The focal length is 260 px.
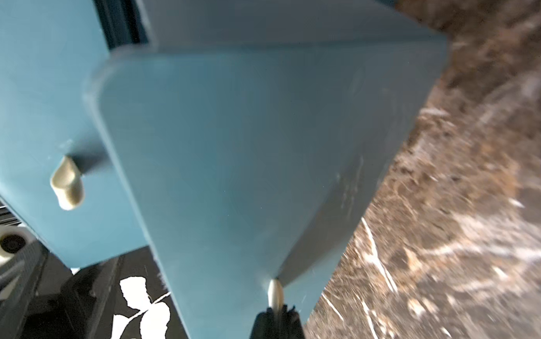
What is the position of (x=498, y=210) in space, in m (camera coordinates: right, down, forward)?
(0.112, 0.019, 0.127)

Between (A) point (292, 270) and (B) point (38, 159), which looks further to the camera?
(B) point (38, 159)

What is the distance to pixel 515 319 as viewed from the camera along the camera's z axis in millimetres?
130

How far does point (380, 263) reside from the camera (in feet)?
0.710

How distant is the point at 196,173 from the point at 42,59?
99mm

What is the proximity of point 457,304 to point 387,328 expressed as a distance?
0.085 m

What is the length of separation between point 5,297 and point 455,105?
0.286 meters

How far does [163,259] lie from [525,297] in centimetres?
16.5

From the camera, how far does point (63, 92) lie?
0.383 ft

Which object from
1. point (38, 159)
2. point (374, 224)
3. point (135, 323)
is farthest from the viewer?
point (135, 323)

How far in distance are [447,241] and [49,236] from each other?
0.806 feet

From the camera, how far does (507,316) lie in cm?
13.4

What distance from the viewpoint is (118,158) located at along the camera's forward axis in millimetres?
48

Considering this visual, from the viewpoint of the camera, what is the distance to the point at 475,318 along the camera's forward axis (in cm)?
14.9

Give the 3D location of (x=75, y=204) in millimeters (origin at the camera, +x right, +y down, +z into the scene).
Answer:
(-97, 16, 131)

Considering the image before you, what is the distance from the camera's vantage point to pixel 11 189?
0.137m

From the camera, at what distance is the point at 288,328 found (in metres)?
0.080

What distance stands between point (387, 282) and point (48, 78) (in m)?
0.247

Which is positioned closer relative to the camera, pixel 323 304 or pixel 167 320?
pixel 323 304

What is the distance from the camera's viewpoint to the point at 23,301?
0.518ft

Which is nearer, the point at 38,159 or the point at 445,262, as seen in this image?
the point at 38,159

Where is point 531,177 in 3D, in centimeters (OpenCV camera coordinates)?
(11.4, 0.3, 11.3)

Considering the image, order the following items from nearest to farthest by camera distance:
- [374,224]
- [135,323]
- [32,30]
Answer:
[32,30], [374,224], [135,323]
